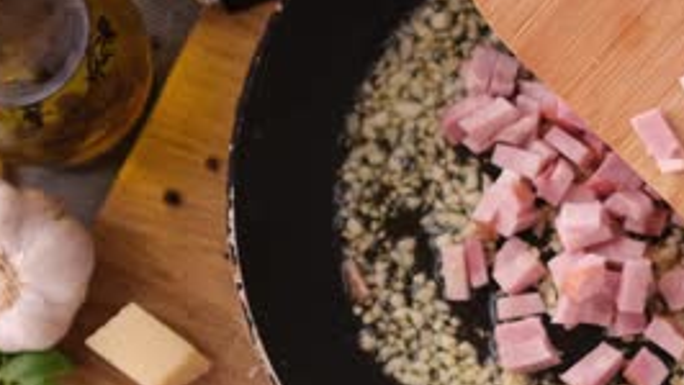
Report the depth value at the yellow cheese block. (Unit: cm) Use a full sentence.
From the viewpoint of this photo, the yellow cheese block is 79.1 cm away.
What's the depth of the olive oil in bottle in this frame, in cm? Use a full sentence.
The estimated depth of the olive oil in bottle from the camera is 76.3 cm.
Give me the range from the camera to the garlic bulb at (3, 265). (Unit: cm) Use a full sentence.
In camera coordinates, the garlic bulb at (3, 265) has a depth of 78.5 cm.
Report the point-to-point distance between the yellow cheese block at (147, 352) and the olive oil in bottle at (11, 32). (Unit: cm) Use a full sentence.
The yellow cheese block at (147, 352) and the olive oil in bottle at (11, 32) sit about 10.7 cm from each other.
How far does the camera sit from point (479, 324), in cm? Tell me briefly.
The distance between the lens and point (479, 324) is 80.0 cm.
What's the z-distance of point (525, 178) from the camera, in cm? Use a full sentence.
In this image, the depth of point (525, 178) is roughly 79.0 cm.
